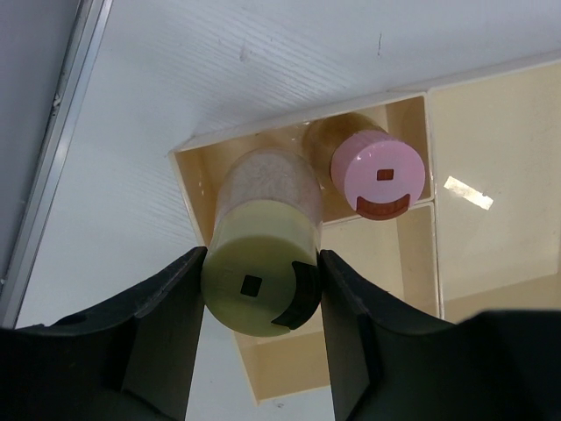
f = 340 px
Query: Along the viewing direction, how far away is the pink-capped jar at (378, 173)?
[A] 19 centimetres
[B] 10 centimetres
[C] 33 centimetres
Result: A
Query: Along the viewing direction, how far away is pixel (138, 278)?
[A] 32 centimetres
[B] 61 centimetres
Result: A
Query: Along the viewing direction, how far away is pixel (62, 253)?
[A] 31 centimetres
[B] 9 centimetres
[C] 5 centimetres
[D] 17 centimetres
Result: A
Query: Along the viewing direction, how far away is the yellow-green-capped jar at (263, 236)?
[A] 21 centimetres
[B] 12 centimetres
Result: B
